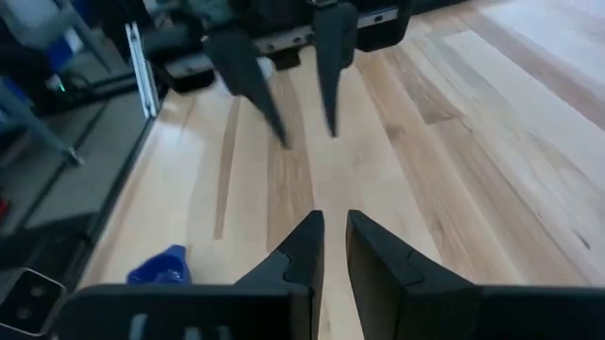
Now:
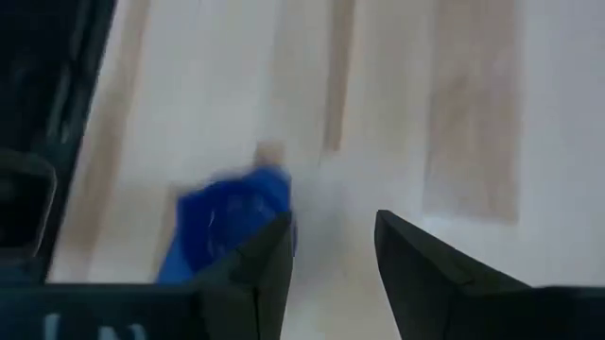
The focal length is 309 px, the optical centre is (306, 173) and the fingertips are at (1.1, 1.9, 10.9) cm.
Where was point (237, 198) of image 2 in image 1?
[161, 269]
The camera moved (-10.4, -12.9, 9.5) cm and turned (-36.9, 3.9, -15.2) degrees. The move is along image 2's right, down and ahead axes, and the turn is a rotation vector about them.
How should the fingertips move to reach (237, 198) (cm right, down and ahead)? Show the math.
Match in image 1: (161, 269)
Lens distortion: small
Corrected for the turn = (161, 269) rotated by (36.9, -3.9, 15.2) degrees = (131, 15)
Disparity in y = 15 − 198 = -183 px
Pixels from centre = 15 − 173 = -158 px
Depth = (focal length × move down − pixels from centre × move ahead) ÷ disparity = (309 × (-12.9) − (-158) × 9.5) ÷ (-183) = (-3986.1 − (-1501)) ÷ (-183) = -2485.1 ÷ (-183) = 13.6 cm
Right of the camera = (x − centre x) × depth ÷ focal length = (237 − 306) × 13.6 ÷ 309 = -3.0 cm
Down from the camera = (y − centre y) × depth ÷ focal length = (198 − 173) × 13.6 ÷ 309 = 1.1 cm
Offset = (right, down, depth) − fingertips = (-3.0, 1.1, 13.6) − (1.1, 1.9, 10.9) = (-4.1, -0.8, 2.7) cm
If I closed now, would that point be between the fingertips? no
